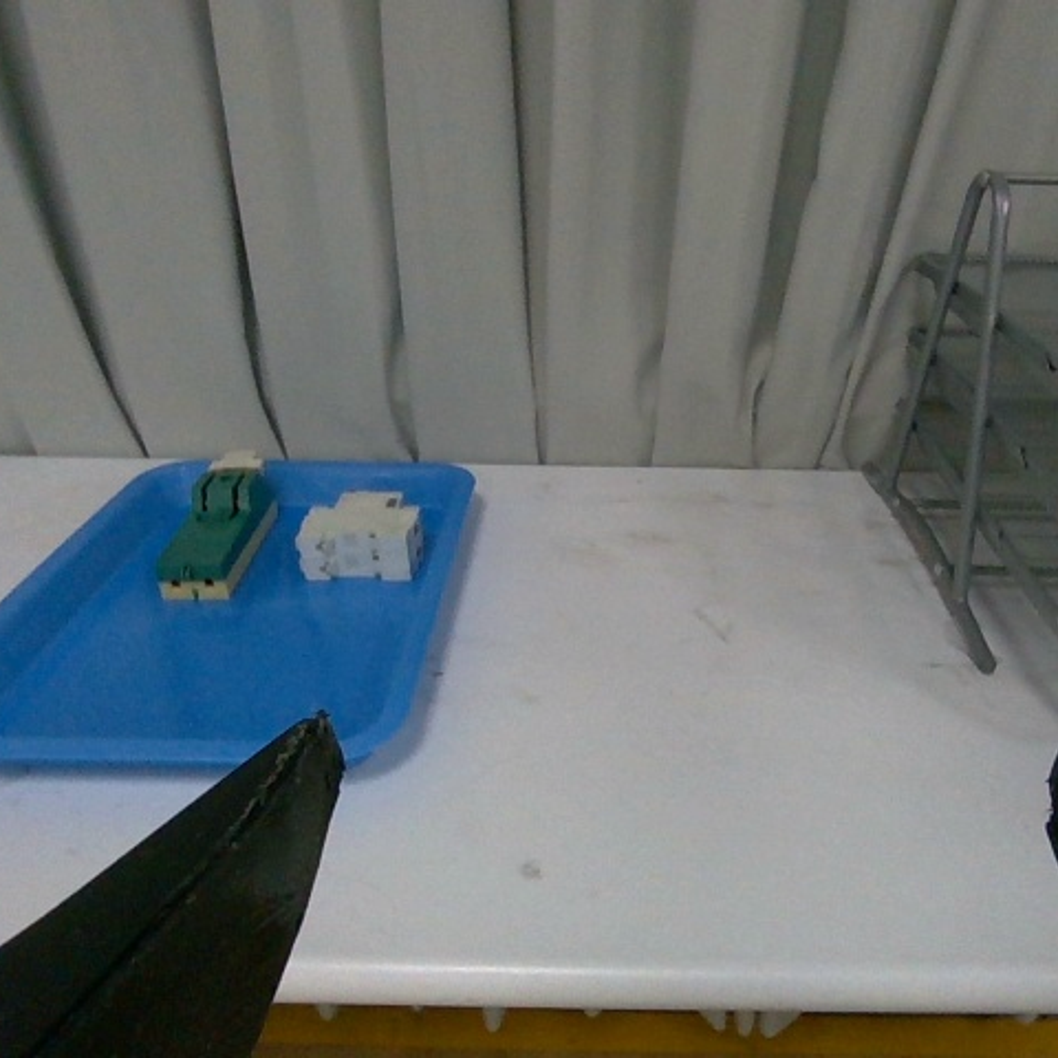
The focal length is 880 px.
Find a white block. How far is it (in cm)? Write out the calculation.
Location: (362, 536)
Edges: (298, 535), (422, 535)
Size in pixels = 422 - 298 = 124 px
Actual size ≈ 8.0 cm
Depth = focal length · actual size / size in pixels = 880 · 8.0 / 124 = 56.8 cm
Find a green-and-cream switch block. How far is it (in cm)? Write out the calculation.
Location: (212, 541)
Edges: (187, 517), (256, 552)
Size in pixels = √((256 - 187)² + (552 - 517)²) = 77 px
Actual size ≈ 5.3 cm
Depth = focal length · actual size / size in pixels = 880 · 5.3 / 77 = 60.6 cm
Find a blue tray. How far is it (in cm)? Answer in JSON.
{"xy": [98, 673], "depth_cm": 50.8}
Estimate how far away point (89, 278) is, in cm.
65.9
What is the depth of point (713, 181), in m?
0.605
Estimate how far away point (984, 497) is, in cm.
59.7
